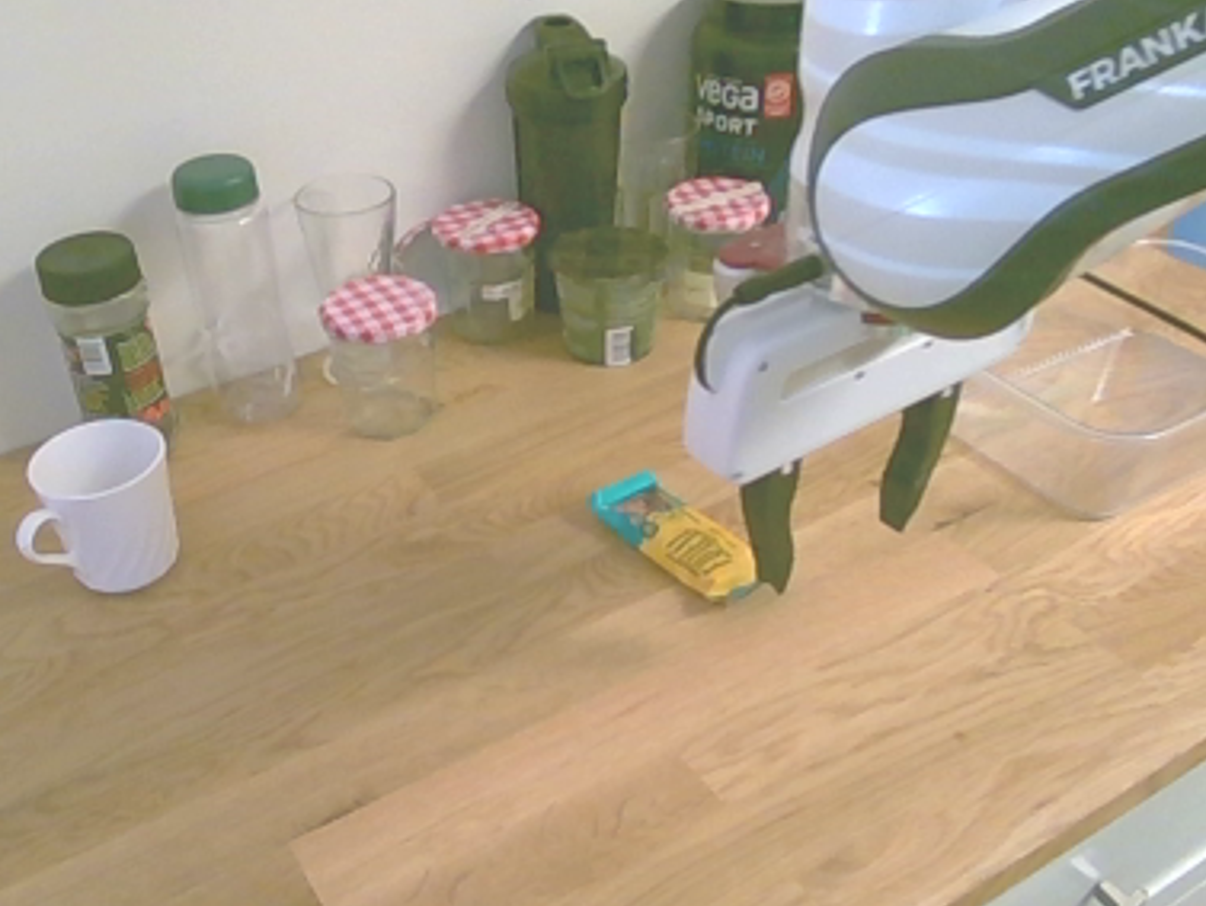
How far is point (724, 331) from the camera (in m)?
0.538
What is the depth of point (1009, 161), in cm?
37.0
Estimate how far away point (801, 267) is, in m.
0.548
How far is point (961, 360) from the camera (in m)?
0.618
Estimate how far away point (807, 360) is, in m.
0.555
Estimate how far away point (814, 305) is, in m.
0.555
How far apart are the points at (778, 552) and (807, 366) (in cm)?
11.6
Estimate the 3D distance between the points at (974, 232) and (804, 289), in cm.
16.7
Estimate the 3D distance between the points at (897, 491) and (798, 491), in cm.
10.0
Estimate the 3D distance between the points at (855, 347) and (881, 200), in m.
0.181
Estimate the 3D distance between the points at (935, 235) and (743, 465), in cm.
19.1
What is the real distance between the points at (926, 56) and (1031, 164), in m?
0.050
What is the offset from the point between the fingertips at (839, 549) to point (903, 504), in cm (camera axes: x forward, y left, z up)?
0.2, -3.5, 2.4
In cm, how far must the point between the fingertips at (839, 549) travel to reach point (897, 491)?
4.5
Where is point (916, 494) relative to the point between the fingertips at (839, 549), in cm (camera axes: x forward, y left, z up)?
-0.7, -3.9, 3.0
